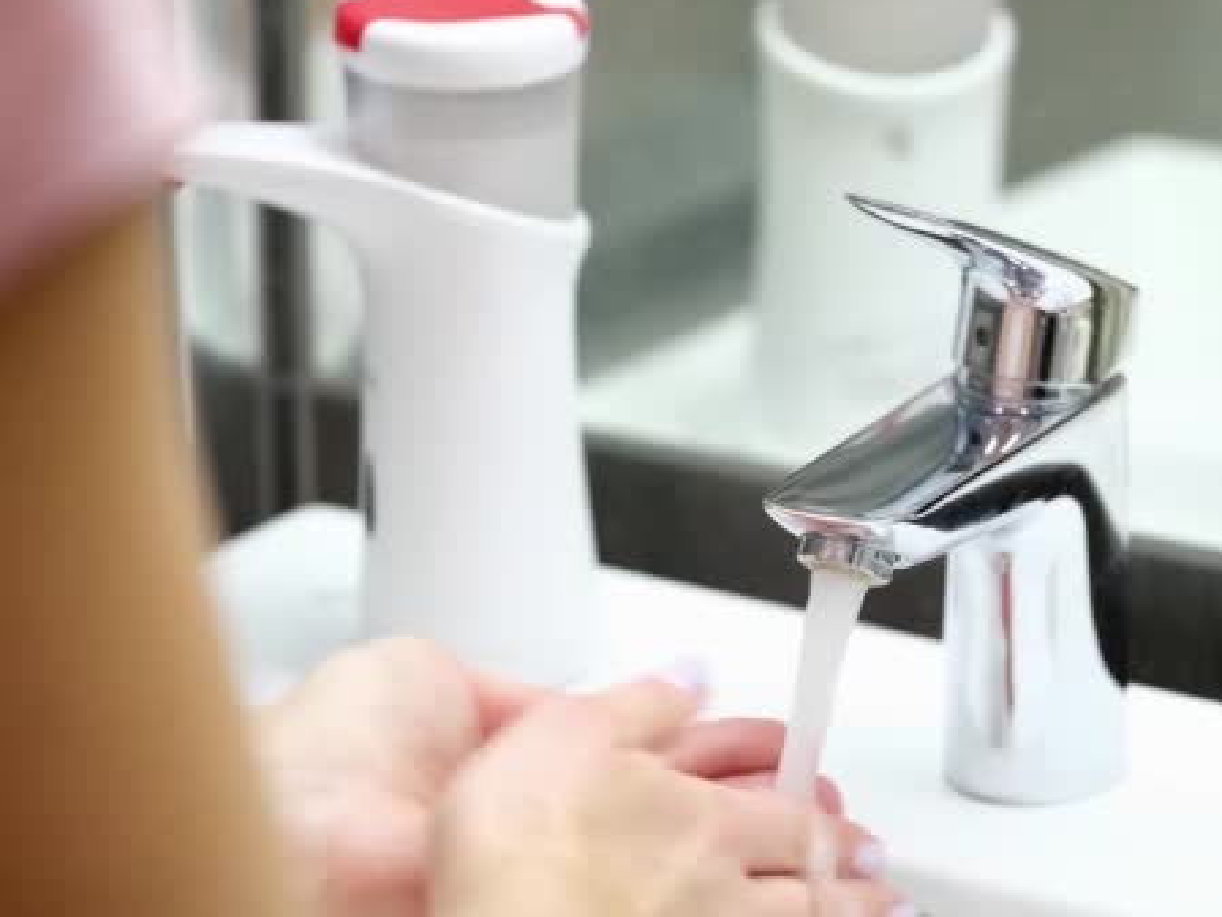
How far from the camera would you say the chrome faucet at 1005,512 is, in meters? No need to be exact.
The chrome faucet at 1005,512 appears at a camera distance of 0.93 m.
